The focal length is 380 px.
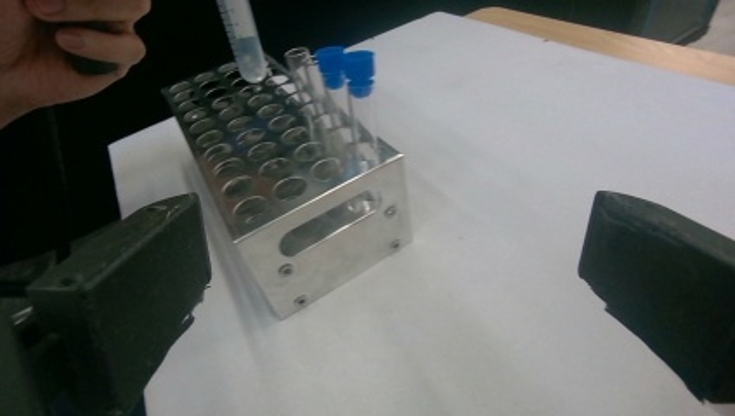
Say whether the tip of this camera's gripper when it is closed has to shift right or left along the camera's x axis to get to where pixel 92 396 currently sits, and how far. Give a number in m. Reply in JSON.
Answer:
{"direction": "left", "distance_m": 0.050}

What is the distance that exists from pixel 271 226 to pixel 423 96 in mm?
268

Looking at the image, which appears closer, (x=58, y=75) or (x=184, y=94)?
(x=58, y=75)

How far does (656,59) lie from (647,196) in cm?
25.5

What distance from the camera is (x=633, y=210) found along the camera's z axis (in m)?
0.070

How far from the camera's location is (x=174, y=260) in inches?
2.91

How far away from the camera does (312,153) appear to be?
22.5cm

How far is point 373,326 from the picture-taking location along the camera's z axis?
0.713 ft

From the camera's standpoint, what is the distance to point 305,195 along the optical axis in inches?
7.77

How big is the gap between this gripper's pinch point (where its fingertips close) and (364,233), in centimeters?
11.7

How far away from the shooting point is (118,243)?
6.5 cm

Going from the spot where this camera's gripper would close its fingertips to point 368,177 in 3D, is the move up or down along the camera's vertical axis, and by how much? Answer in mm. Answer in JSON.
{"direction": "up", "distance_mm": 23}

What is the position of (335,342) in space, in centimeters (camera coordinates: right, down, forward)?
(-1.8, 7.7, 21.4)

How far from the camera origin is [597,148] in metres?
0.295

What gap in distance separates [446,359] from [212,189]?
6.30 inches

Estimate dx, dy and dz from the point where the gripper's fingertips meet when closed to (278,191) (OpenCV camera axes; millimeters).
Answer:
(-58, -15, 95)

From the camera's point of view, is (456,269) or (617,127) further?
(617,127)

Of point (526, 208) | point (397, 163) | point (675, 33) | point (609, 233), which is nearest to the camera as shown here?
point (609, 233)

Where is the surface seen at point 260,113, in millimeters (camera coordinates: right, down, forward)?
(-77, -68, 272)

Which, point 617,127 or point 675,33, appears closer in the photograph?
point 617,127

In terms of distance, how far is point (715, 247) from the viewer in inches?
2.37

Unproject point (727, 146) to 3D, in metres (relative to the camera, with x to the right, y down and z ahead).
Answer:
(0.261, -0.044, 0.272)

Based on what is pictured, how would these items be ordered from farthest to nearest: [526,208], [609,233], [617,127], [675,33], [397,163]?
[675,33], [617,127], [526,208], [397,163], [609,233]

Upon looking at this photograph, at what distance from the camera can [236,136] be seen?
25.4 centimetres

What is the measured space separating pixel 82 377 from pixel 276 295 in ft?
0.537

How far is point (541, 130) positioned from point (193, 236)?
315 millimetres

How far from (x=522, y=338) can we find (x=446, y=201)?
0.371 feet
